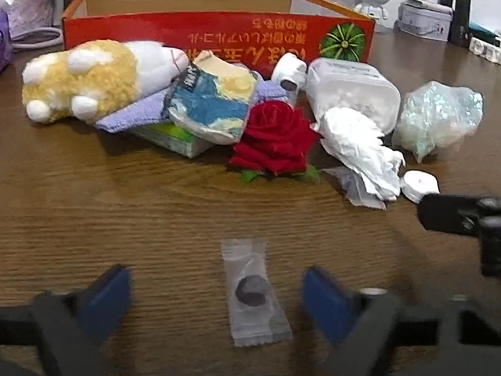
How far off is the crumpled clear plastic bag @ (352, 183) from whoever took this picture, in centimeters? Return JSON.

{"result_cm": 22.3}

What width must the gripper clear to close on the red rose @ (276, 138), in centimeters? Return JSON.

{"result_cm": 3.9}

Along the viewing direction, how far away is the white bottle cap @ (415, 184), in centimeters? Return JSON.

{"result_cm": 22.6}

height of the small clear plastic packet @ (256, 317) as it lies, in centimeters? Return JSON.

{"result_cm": 1.7}

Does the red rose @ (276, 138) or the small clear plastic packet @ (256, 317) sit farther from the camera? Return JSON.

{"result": "red rose"}

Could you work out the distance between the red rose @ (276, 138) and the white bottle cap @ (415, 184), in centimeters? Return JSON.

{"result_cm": 9.3}

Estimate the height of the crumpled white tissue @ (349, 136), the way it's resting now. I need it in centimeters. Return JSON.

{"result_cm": 3.8}

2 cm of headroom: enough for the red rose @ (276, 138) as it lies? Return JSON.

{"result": false}

